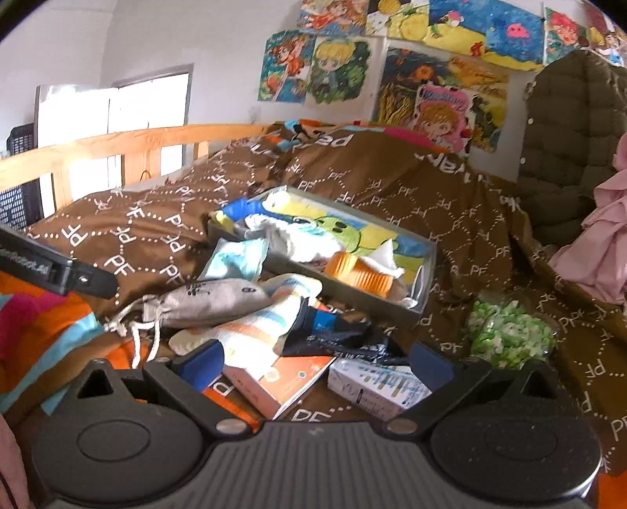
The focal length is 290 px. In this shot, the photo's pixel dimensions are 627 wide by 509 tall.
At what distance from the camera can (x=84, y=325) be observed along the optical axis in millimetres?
239

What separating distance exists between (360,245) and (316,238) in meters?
0.138

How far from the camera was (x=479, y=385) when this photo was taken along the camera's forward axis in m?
0.070

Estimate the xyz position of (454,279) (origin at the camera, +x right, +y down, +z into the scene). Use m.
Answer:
(0.236, 0.013, 0.460)

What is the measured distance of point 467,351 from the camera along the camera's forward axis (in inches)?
13.02

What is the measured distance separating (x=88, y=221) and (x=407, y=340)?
1.493ft

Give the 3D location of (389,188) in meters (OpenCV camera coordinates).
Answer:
(0.170, -0.196, 0.648)

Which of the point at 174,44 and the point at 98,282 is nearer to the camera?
the point at 98,282

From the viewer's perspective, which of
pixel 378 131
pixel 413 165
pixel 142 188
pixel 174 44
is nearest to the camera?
pixel 142 188

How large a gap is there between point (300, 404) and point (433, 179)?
62.3cm

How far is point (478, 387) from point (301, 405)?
0.728 feet

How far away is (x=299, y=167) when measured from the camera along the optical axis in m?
0.685

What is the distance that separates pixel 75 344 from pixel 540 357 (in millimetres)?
509

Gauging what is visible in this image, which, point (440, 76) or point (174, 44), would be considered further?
point (174, 44)

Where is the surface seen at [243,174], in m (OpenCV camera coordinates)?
(-0.172, -0.228, 0.639)

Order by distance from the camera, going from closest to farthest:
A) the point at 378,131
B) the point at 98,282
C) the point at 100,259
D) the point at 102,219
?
the point at 98,282 → the point at 100,259 → the point at 102,219 → the point at 378,131

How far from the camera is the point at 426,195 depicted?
63.6 centimetres

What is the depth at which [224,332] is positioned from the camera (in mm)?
232

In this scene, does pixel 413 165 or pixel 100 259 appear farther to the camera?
pixel 413 165

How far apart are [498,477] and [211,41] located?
1.796m

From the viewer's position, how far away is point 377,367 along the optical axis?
27.7 centimetres

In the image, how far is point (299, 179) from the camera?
2.171 feet

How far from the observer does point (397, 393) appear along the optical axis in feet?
0.827
